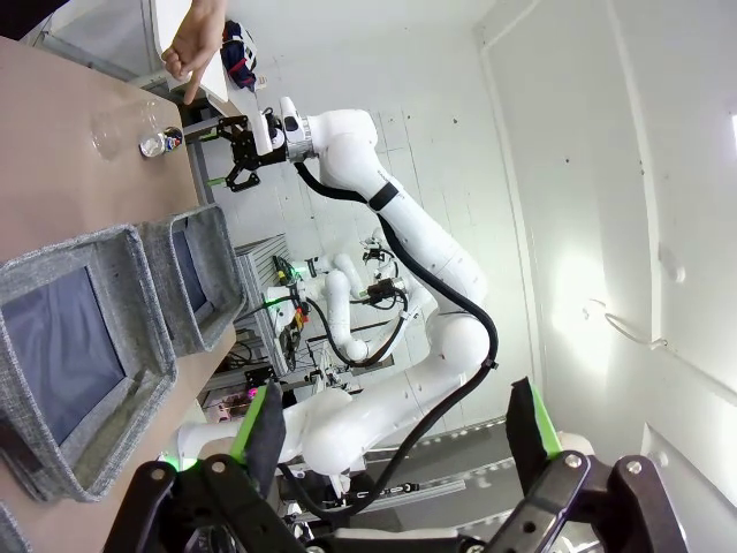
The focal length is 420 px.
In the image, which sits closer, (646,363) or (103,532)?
(103,532)

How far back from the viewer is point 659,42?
4.331 feet

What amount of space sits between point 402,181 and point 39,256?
11.067ft

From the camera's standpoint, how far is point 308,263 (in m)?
2.79

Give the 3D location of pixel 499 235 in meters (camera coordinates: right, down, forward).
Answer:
(1.149, -0.433, 3.669)

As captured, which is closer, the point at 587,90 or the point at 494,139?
the point at 587,90

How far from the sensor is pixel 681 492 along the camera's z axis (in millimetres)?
1848

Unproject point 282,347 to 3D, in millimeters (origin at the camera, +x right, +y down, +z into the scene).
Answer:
(-449, 319, 2025)

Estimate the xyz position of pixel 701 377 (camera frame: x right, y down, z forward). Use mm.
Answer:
(1686, 482, 1626)

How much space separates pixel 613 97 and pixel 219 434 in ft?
7.62

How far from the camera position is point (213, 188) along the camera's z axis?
3.33m

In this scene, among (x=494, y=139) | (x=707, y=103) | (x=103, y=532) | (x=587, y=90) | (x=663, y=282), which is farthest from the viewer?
(x=494, y=139)

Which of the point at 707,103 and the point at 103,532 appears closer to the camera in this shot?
the point at 103,532

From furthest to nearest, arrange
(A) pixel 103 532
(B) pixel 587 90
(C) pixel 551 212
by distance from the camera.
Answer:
(C) pixel 551 212
(B) pixel 587 90
(A) pixel 103 532

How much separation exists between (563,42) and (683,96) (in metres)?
0.99

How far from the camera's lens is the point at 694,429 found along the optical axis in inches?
66.92

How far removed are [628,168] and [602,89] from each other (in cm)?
46.2

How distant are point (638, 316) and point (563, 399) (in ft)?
5.37

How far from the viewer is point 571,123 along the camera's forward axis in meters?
2.31

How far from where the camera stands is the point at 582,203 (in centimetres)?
249.8

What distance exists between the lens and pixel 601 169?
2.17 meters

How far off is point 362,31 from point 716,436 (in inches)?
144.65

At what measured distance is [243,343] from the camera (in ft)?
6.62
